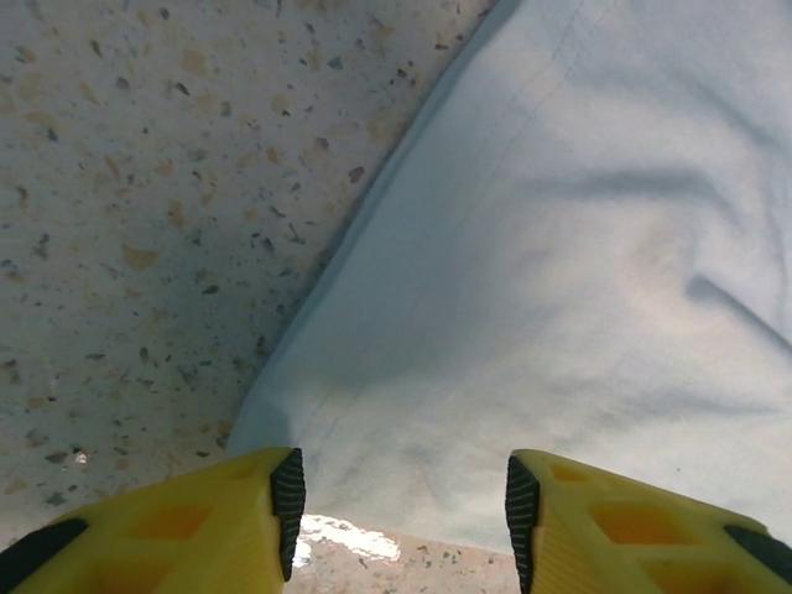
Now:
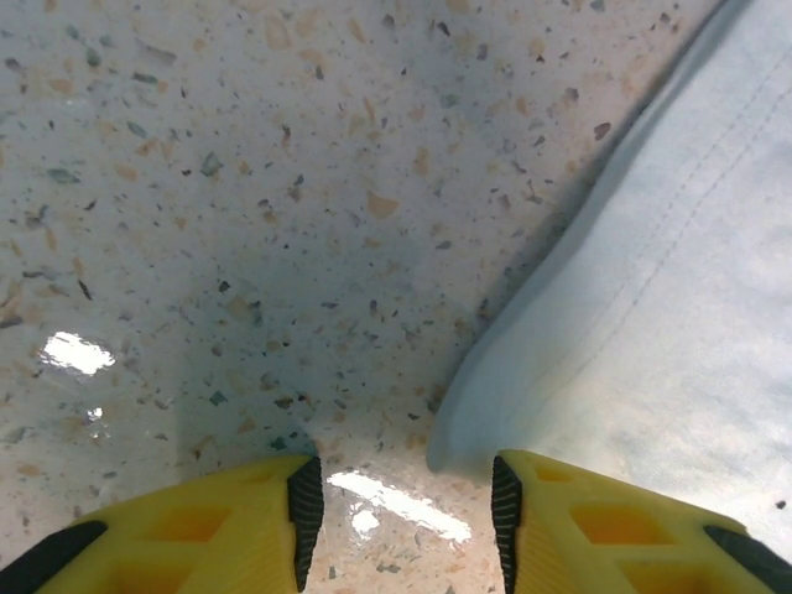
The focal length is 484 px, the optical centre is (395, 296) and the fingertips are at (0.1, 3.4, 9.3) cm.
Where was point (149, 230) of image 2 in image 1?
out of view
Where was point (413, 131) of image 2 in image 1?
[163, 186]
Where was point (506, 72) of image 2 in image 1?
[253, 126]
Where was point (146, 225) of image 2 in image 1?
out of view
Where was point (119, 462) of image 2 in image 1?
out of view
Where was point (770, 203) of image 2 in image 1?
[517, 230]
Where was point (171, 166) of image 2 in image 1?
out of view
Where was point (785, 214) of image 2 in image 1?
[533, 240]
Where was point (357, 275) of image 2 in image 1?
[122, 325]
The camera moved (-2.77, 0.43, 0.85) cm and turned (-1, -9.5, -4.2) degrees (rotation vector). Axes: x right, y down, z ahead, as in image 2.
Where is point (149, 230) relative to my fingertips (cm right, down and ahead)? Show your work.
Same point in image 1: out of view, so can't triangulate
Depth by eye: about 7.6 cm
Right of the camera = (x - centre x) * depth / focal length = (149 - 395) * 7.6 / 484 = -3.9 cm
Down from the camera = (y - centre y) * depth / focal length = (230 - 296) * 7.6 / 484 = -1.0 cm
From the fingertips = (right, down, depth) - fingertips = (-3.9, -1.0, 7.6) - (0.1, 3.4, 9.3) = (-4.0, -4.4, -1.7) cm
Would closing now pinch that exact spot? no
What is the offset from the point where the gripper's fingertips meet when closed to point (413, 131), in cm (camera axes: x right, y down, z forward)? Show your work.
Same point in image 1: (163, 186)
Lens distortion: small
Corrected for the turn = (163, 186) rotated by (1, 9.5, 4.2) degrees = (263, 171)
Shift in x = 263 - 413 = -150 px
Pixels from centre = 263 - 395 = -132 px
Depth = (focal length * move right - pixels from centre * move ahead) / shift = (484 * (-2.77) - (-132) * 0.85) / (-150) = (-1340.68 - (-112.2)) / (-150) = -1228.48 / (-150) = 8.2 cm
Right of the camera = (x - centre x) * depth / focal length = (413 - 395) * 8.2 / 484 = 0.3 cm
Down from the camera = (y - centre y) * depth / focal length = (131 - 296) * 8.2 / 484 = -2.8 cm
From the fingertips = (right, down, depth) - fingertips = (0.3, -2.8, 8.2) - (0.1, 3.4, 9.3) = (0.2, -6.2, -1.1) cm
Would closing now pinch that exact spot? no
